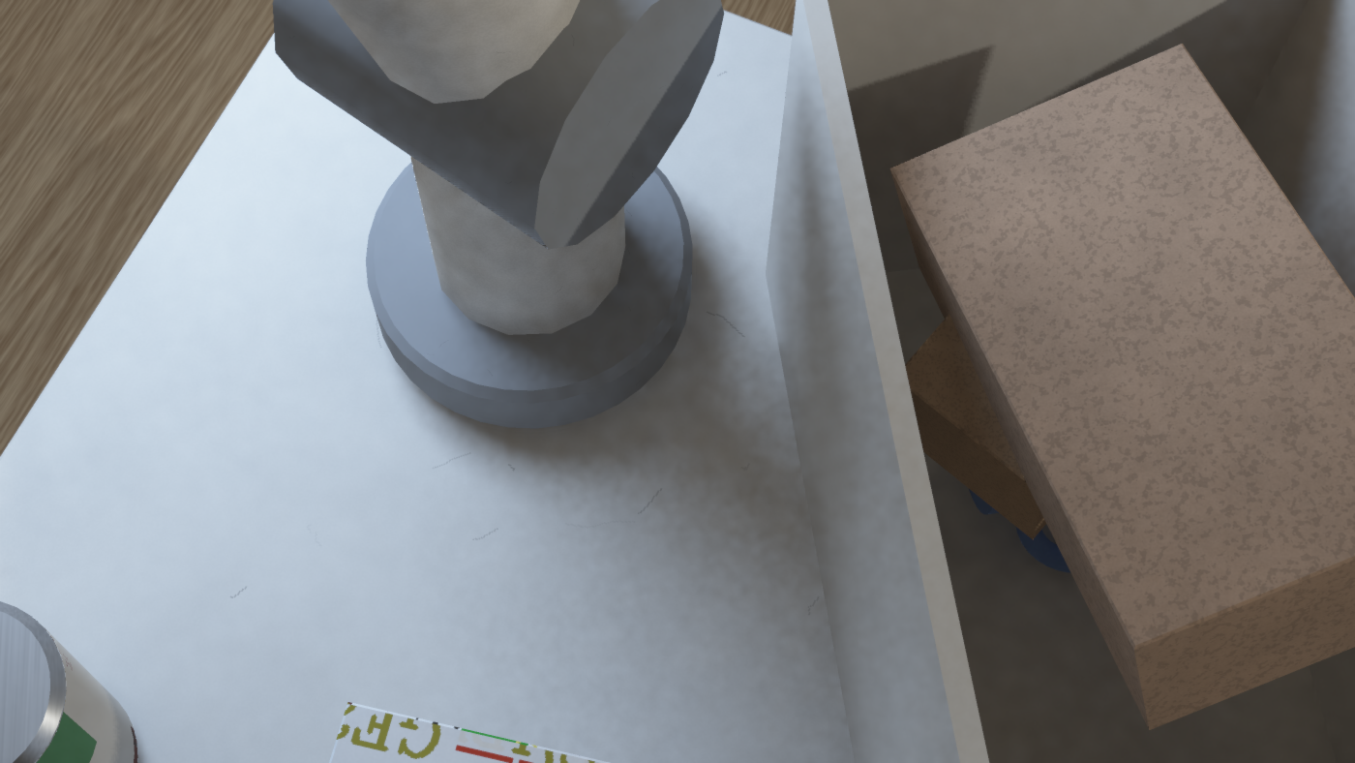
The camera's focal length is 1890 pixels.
(1) Please report the distance between the lens and the spot at <1081, 337>. Roughly is fine. Answer in a sentence.
Solution: The distance from the camera to the spot at <1081, 337> is 59 cm.
(2) From the camera's point of view, is the box near <1159, 372> or the spot at <421, 267> farther away? Answer in a sentence.
Solution: In this photo, of the spot at <421, 267> and the box near <1159, 372>, the more distant one is the spot at <421, 267>.
(3) what depth is the spot at <143, 570> at
Roughly is fine. Answer in a sentence.
Solution: Seen from the camera, the spot at <143, 570> lies at a depth of 79 cm.
